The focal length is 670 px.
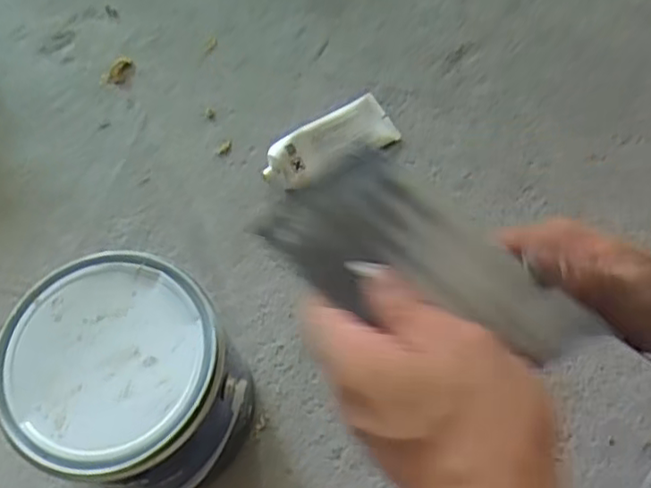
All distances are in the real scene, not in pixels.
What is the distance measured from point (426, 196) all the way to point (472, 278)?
1.157 ft

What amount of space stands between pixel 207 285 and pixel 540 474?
423 millimetres

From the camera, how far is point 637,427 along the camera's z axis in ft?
1.80

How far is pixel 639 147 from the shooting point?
675 mm

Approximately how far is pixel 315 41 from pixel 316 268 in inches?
16.96

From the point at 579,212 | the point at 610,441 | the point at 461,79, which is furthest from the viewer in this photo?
the point at 461,79

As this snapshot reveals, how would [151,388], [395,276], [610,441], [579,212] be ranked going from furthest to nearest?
[579,212] > [610,441] > [151,388] > [395,276]

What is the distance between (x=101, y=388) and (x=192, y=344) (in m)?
0.06

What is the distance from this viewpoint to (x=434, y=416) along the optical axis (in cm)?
23.0

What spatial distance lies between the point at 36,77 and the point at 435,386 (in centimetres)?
62.4

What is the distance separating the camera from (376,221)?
0.31 meters

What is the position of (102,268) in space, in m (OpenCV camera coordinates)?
(-0.149, 0.016, 0.445)

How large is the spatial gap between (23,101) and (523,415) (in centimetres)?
61.2

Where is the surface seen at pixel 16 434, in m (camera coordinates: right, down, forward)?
(-0.189, 0.117, 0.407)

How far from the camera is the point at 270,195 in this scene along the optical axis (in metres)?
0.63

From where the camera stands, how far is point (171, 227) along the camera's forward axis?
0.62 metres

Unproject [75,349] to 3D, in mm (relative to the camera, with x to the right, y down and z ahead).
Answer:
(-160, 67, 427)

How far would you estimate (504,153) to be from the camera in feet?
2.21

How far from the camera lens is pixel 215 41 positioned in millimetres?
680

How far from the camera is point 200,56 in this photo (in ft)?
2.22

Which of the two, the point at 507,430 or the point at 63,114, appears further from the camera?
the point at 63,114

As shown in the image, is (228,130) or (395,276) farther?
(228,130)
